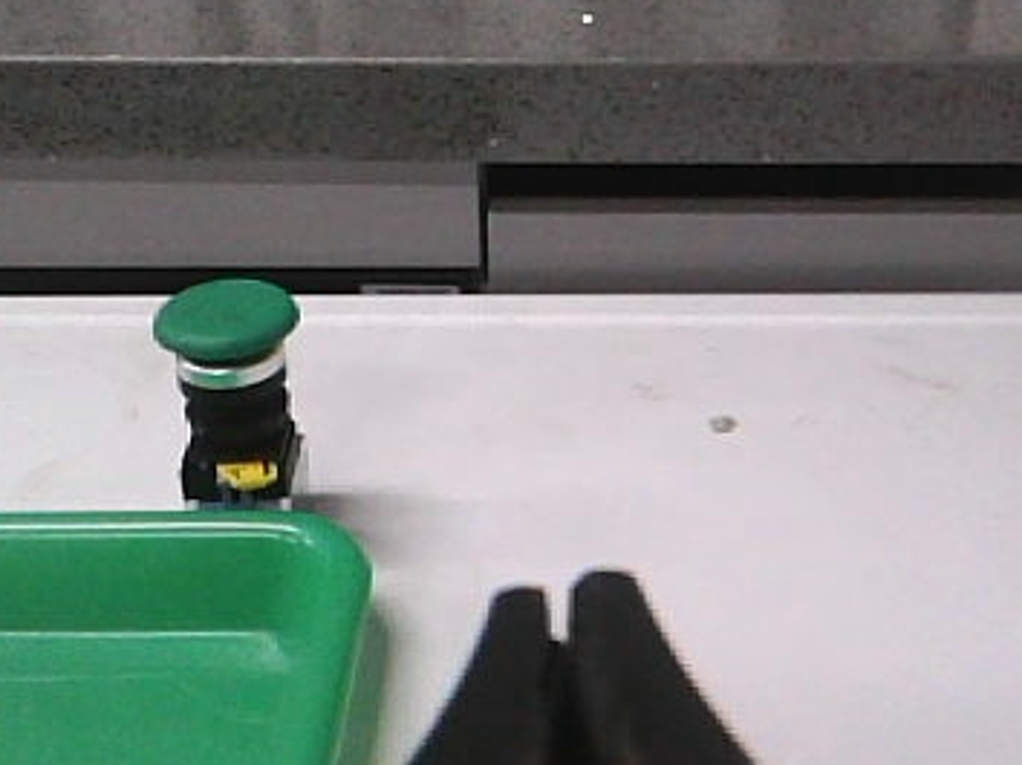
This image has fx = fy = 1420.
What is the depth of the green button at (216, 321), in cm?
37.3
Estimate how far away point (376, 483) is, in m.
0.448
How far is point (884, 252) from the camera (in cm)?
55.7
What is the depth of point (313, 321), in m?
0.541
